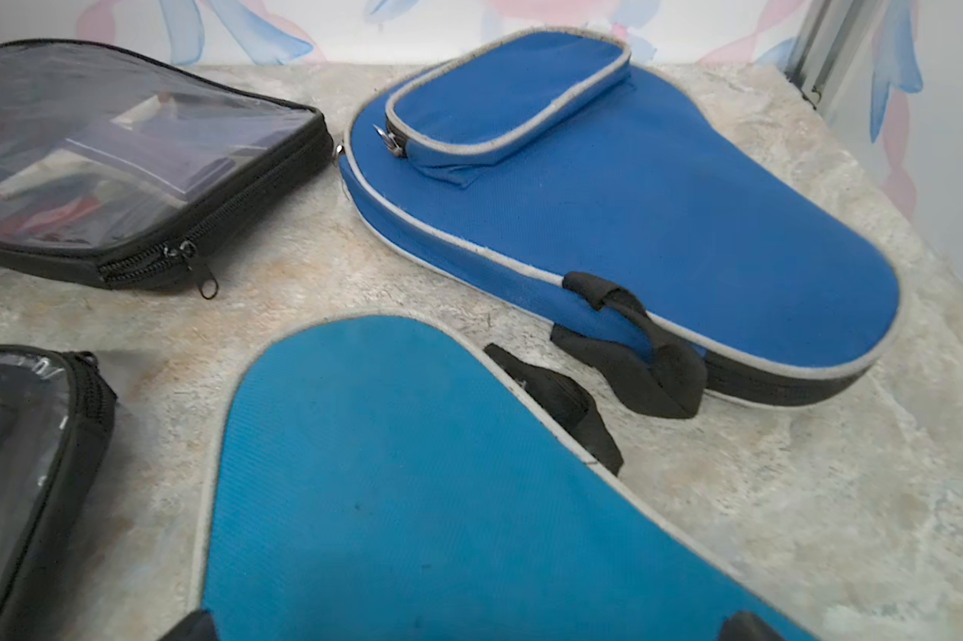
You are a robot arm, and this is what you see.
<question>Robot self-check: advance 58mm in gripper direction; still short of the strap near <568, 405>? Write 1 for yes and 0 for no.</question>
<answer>1</answer>
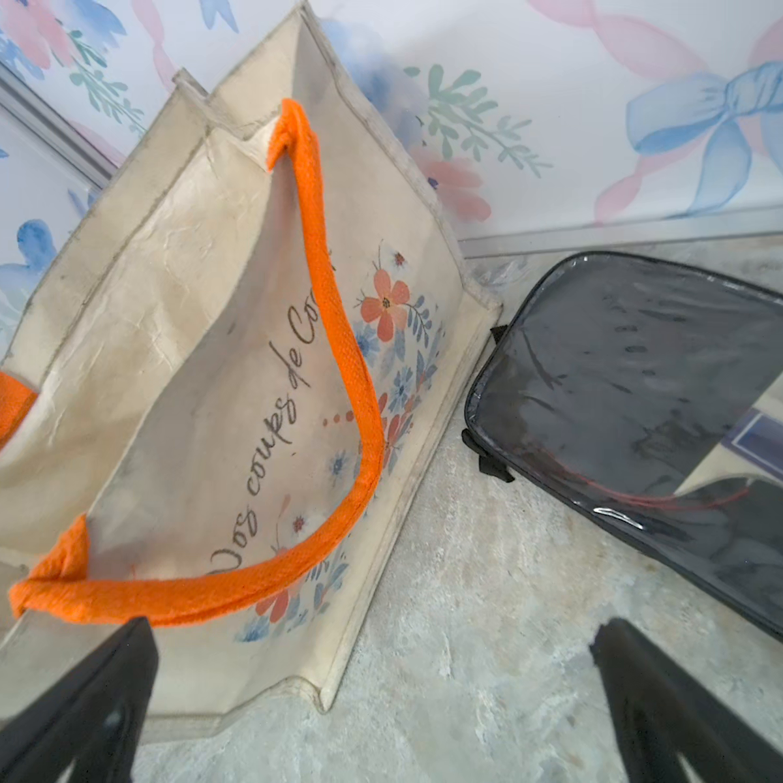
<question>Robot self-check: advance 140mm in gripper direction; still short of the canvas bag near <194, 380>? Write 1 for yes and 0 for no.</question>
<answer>0</answer>
